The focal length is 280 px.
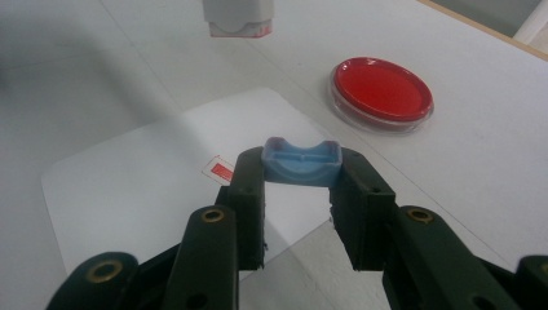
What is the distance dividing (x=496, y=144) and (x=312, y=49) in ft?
0.55

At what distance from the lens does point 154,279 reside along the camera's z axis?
0.205ft

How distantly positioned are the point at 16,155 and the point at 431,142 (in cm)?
25.4

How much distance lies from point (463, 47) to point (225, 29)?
320 mm

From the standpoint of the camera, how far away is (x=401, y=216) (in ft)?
0.22

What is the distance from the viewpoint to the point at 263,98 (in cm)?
20.3

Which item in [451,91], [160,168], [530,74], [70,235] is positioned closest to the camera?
[70,235]

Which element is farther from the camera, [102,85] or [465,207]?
[102,85]

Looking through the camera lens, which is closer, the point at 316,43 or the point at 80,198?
the point at 80,198

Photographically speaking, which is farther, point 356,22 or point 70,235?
point 356,22

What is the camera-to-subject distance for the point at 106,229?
0.13 meters

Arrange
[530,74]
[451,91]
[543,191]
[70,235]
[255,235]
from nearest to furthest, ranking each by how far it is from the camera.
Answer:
[255,235], [70,235], [543,191], [451,91], [530,74]

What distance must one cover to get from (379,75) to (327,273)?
6.41 inches

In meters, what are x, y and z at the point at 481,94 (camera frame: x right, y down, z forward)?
(0.188, -0.054, 0.252)

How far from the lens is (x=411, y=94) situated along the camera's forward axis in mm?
212

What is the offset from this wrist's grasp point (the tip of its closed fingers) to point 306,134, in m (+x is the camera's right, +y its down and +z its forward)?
(0.013, -0.019, 0.070)

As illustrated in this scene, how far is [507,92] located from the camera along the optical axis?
260 mm

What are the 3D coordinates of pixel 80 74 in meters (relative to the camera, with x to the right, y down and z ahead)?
(-0.136, -0.057, 0.197)

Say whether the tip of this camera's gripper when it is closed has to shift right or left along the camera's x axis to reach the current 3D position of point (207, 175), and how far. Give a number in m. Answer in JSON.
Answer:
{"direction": "left", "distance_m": 0.045}

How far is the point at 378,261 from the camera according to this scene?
76 millimetres

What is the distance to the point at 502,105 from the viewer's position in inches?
9.62

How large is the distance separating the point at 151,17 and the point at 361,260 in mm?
280

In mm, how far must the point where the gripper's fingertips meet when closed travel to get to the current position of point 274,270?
48

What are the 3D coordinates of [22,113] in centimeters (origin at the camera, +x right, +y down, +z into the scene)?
(-15.0, -2.5, 16.7)

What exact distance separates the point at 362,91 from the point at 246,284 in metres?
0.15

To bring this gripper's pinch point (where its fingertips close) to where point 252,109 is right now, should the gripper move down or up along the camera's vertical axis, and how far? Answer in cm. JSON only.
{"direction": "up", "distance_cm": 3.8}

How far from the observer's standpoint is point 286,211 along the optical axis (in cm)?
14.6
